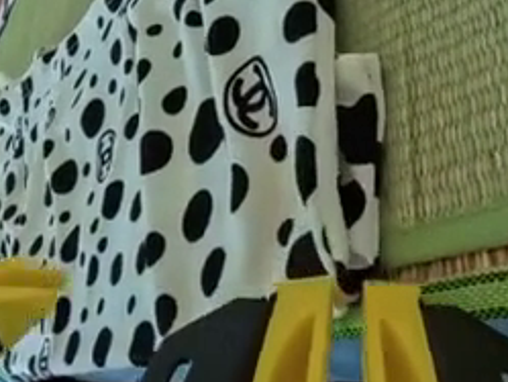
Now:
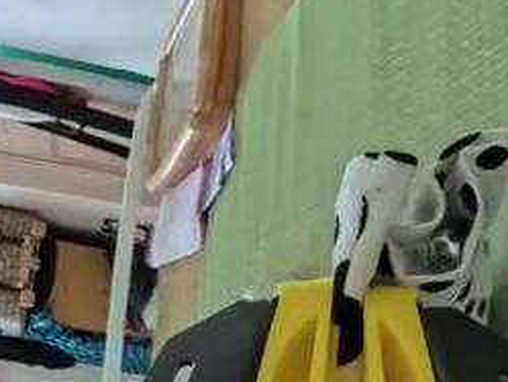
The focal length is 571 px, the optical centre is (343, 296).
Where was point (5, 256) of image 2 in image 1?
out of view
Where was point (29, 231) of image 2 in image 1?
out of view
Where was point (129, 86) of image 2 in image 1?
out of view
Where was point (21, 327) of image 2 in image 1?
out of view
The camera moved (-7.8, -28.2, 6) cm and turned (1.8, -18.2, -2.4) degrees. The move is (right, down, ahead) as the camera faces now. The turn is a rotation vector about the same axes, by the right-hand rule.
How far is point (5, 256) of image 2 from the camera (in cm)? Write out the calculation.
Same point in image 1: out of view, so can't triangulate
Depth ~ 229.5 cm
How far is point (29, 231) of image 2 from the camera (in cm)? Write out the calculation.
Same point in image 1: out of view, so can't triangulate
Depth ~ 234.6 cm
